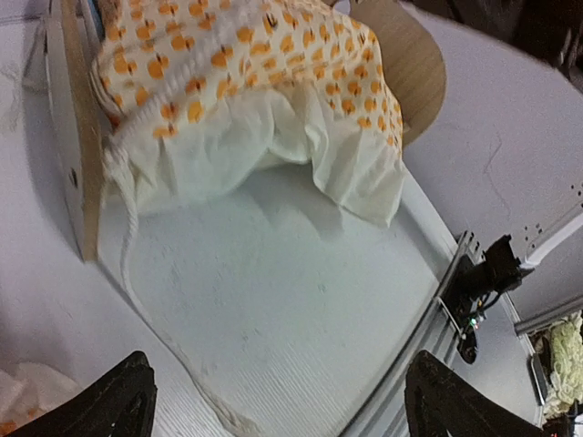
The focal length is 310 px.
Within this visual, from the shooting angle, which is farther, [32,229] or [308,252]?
[308,252]

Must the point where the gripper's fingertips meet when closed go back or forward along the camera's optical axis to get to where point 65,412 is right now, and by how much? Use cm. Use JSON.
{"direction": "back", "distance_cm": 4.2}

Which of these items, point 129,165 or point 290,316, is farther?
point 290,316

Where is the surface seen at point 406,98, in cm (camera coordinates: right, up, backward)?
(20.4, 19.1, -46.6)

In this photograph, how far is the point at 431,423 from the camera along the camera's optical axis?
7.6 centimetres

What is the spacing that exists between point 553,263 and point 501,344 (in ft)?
0.77

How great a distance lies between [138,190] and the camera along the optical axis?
174mm

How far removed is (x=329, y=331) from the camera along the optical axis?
33.6cm

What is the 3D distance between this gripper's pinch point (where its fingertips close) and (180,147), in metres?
0.14

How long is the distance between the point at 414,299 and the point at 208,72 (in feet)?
1.44

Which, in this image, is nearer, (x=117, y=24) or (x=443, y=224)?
(x=117, y=24)

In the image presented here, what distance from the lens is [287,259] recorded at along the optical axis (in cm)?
35.8

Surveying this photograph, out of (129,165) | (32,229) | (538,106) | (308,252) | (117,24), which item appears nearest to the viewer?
(129,165)

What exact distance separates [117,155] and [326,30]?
0.646 ft

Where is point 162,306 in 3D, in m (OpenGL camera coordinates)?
(-0.107, -0.082, -0.253)

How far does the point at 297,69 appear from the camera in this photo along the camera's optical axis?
0.25 meters

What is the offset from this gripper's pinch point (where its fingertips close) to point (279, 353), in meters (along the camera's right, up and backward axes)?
(-0.004, -0.087, -0.196)

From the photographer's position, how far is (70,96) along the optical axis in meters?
0.14

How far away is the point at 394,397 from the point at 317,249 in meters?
0.21

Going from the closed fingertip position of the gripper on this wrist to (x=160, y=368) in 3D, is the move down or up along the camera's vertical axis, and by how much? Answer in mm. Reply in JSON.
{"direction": "down", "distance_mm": 76}

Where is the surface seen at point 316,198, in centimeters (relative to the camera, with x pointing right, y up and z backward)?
(4.6, 2.3, -44.3)

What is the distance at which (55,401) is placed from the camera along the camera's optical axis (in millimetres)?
142

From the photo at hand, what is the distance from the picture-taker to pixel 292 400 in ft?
0.88

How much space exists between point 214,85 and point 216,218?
18.0 centimetres

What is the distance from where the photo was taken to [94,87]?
0.17 metres

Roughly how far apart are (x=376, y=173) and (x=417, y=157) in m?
0.43

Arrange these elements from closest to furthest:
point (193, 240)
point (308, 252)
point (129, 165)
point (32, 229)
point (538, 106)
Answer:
point (129, 165)
point (32, 229)
point (193, 240)
point (308, 252)
point (538, 106)
